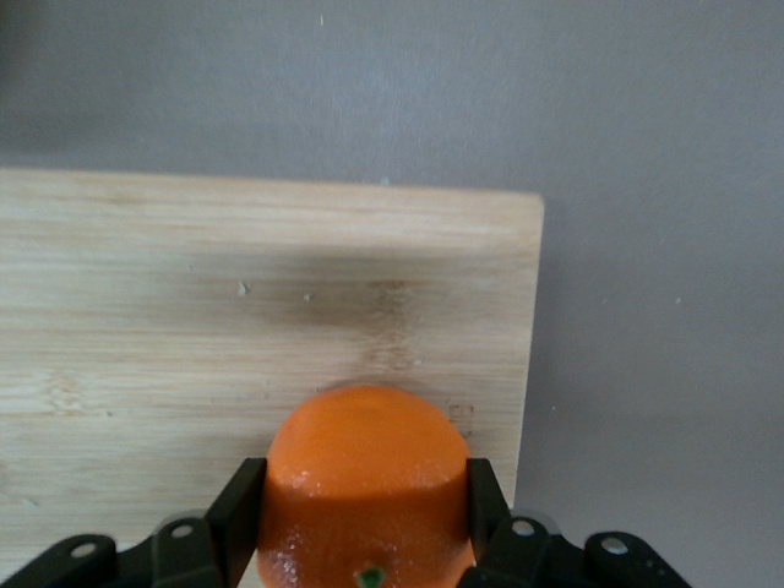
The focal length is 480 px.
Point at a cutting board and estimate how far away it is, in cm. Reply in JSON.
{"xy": [178, 309], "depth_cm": 17.4}
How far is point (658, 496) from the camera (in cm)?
22.4
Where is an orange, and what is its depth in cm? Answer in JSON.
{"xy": [365, 499], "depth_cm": 12.7}
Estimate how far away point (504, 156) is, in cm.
18.6
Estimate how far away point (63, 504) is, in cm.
18.7
